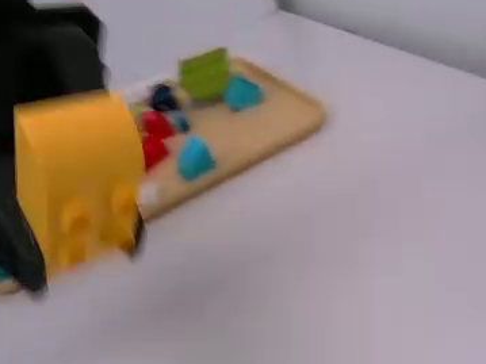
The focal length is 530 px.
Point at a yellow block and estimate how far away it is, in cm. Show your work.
Pixel: (76, 153)
Edges: (67, 97), (94, 257)
Size in the image = √((94 − 67)² + (257 − 97)²) = 162 px
Physical size ≈ 4.8 cm
Depth = focal length × physical size ÷ size in the image = 530 × 4.8 ÷ 162 = 15.7 cm
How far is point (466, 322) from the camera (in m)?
0.312
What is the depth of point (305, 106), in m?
0.570
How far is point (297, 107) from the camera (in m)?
0.576
